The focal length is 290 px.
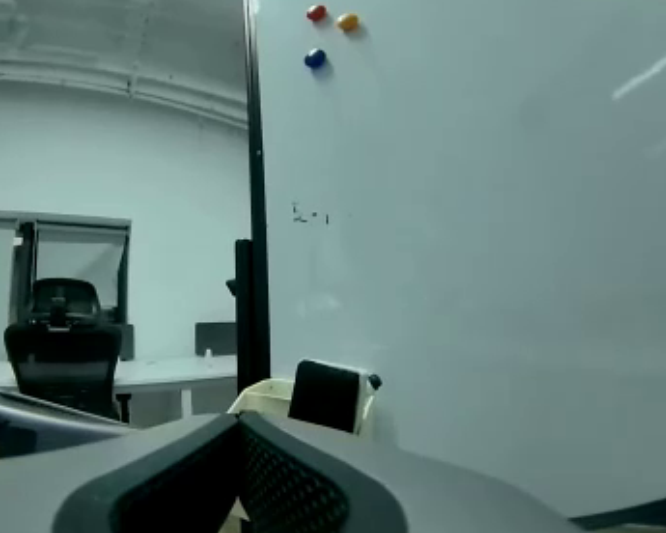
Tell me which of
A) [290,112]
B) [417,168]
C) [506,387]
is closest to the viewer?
[506,387]

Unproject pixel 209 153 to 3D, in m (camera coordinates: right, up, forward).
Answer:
(-1.014, 0.992, 2.255)

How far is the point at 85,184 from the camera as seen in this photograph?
1.561 metres

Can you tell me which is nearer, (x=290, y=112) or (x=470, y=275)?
(x=470, y=275)

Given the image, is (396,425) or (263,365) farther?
(263,365)

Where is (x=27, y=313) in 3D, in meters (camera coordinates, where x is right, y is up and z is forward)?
(-1.227, -0.198, 0.765)

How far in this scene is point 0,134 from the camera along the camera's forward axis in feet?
3.594

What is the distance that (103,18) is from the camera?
1.402 m

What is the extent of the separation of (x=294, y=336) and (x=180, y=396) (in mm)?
1366

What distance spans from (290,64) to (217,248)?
2056mm

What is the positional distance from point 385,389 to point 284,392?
106 mm

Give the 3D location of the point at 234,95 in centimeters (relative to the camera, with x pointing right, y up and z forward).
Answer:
(-73.3, 142.1, 210.9)

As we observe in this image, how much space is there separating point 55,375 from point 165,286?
1.142 metres

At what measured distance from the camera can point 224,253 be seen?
225.3 cm

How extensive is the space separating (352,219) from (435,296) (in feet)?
0.368

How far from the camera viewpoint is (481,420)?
253 mm

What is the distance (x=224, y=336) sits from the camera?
6.500 ft

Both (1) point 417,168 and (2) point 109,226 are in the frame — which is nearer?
(1) point 417,168

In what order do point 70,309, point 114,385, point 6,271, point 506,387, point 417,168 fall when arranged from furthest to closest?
1. point 6,271
2. point 114,385
3. point 70,309
4. point 417,168
5. point 506,387

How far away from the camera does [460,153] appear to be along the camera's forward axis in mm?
290

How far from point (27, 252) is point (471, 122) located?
2486 mm

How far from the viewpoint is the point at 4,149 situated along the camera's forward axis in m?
1.127

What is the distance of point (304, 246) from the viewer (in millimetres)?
324
